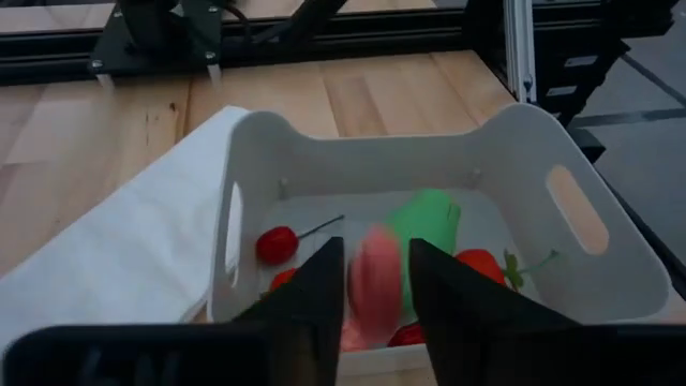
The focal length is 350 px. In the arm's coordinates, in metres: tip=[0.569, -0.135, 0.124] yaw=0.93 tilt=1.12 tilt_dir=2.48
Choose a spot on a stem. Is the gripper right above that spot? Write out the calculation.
Stem: at (321, 226)
Spot straight below the gripper: (356, 368)
Offset right in the image ≈ -0.023 m
Offset up in the image ≈ 0.091 m
Image right, in the arm's axes = (cos(yaw), sin(yaw)) = (cos(0.93), sin(0.93)) = (0.598, 0.802)
Image up, in the arm's axes = (-sin(yaw), cos(yaw)) = (-0.802, 0.598)
Move = offset right · image right + offset up · image up = -0.023 · (0.598, 0.802) + 0.091 · (-0.802, 0.598) = (-0.087, 0.036) m
Goal = tip + move = (0.569, -0.135) + (-0.087, 0.036) = (0.482, -0.099) m
Length of the move = √((-0.087)² + 0.036²) = 0.094 m
Lined up (within 0.02 m)? 0.094 ≥ 0.02, so no
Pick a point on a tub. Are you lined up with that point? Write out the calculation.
Tub: at (600, 281)
Spot straight below the gripper: (356, 368)
Offset right in the image ≈ 0.126 m
Offset up in the image ≈ 0.030 m
Image right, in the arm's axes = (cos(yaw), sin(yaw)) = (cos(0.93), sin(0.93)) = (0.598, 0.802)
Image up, in the arm's axes = (-sin(yaw), cos(yaw)) = (-0.802, 0.598)
Move = offset right · image right + offset up · image up = 0.126 · (0.598, 0.802) + 0.030 · (-0.802, 0.598) = (0.051, 0.119) m
Goal = tip + move = (0.569, -0.135) + (0.051, 0.119) = (0.620, -0.016) m
Length of the move = √(0.051² + 0.119²) = 0.129 m
Lined up (within 0.02 m)? 0.129 ≥ 0.02, so no
